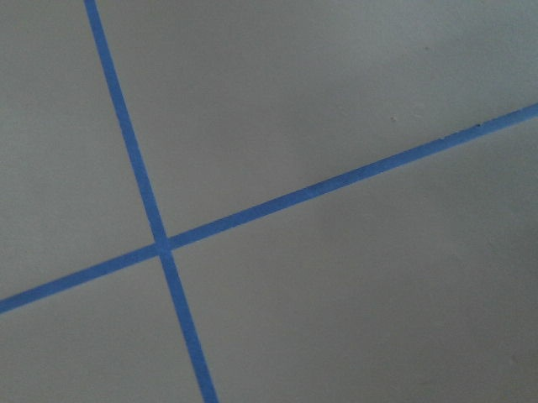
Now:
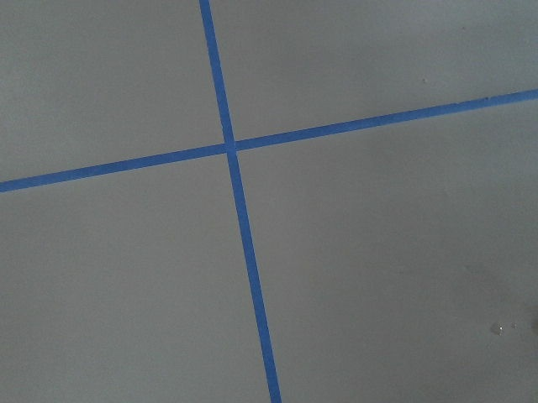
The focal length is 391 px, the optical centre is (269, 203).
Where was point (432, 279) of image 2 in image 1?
[466, 382]
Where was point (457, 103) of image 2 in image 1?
[442, 138]
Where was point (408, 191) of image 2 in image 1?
[403, 263]
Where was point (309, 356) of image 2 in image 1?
out of view
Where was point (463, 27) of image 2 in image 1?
[427, 48]
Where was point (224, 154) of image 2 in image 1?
[157, 257]
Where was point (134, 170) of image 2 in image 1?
[45, 298]
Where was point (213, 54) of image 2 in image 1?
[130, 138]
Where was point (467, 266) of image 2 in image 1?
[511, 355]
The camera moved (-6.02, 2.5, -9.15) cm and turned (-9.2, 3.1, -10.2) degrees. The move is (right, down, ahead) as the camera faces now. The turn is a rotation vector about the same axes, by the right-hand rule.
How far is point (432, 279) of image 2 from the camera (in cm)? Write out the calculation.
In image 1: (466, 382)
Lens distortion: small
With the camera's turn undone = (466, 382) rotated by (9.2, -3.1, 10.2) degrees = (403, 335)
Shift in y = 335 - 279 = 56 px
Pixels from centre = 335 - 203 = 132 px
Depth = (focal length * move down - pixels from centre * move ahead) / shift = (391 * 2.5 - 132 * (-9.15)) / 56 = (977.5 - (-1207.8)) / 56 = 2185.3 / 56 = 39.0 cm
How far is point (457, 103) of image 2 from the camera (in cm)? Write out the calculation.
In image 1: (442, 138)
Lens distortion: small
With the camera's turn undone = (442, 138) rotated by (9.2, -3.1, 10.2) degrees = (437, 105)
Shift in x = 437 - 457 = -20 px
Pixels from centre = 437 - 269 = 168 px
Depth = (focal length * move right - pixels from centre * move ahead) / shift = (391 * (-6.02) - 168 * (-9.15)) / (-20) = (-2353.82 - (-1537.2)) / (-20) = -816.62 / (-20) = 40.8 cm
